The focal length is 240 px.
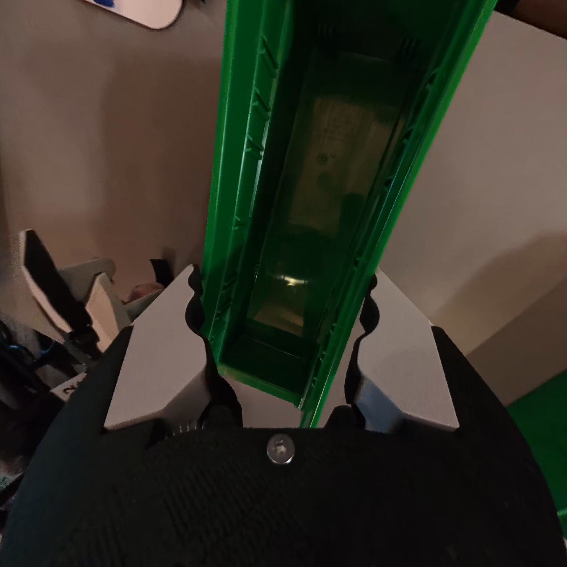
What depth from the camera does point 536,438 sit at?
0.234m

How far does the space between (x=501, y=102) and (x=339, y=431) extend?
10.97 inches

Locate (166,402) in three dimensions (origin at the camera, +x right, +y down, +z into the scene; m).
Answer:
(-0.031, 0.031, 0.062)

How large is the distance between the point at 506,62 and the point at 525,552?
0.290m

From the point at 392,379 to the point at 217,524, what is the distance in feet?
0.172

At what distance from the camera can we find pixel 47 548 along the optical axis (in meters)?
0.041

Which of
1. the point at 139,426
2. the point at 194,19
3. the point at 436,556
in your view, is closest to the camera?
the point at 436,556

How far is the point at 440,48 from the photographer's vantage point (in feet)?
0.366

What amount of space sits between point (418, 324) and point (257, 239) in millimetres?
136

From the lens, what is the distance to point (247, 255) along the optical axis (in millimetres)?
185

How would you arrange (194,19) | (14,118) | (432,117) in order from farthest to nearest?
(14,118) → (194,19) → (432,117)

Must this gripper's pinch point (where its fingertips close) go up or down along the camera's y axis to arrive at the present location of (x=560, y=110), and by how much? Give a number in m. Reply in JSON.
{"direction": "up", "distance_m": 0.121}

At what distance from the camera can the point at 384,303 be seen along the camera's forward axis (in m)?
0.098

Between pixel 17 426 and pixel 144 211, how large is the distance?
0.236 m

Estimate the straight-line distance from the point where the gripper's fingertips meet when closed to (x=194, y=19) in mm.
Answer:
252

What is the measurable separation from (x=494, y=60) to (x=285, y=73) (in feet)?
0.571

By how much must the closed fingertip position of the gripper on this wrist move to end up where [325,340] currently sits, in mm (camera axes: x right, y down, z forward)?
(28, 51, 5)

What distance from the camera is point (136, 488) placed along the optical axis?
0.045m

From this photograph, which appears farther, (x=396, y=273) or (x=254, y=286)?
(x=396, y=273)

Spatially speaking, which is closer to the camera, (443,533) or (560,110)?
(443,533)

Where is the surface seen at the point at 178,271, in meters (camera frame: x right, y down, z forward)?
(-0.141, -0.016, 0.321)

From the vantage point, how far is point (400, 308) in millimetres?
95

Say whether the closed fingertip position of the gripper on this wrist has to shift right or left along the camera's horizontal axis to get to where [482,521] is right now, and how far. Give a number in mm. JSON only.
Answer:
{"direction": "right", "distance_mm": 35}

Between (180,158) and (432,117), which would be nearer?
(432,117)

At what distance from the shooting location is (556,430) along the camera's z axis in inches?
8.80

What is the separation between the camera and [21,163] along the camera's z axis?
0.317 meters

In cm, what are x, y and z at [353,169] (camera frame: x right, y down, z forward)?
(5.1, -8.3, 17.3)
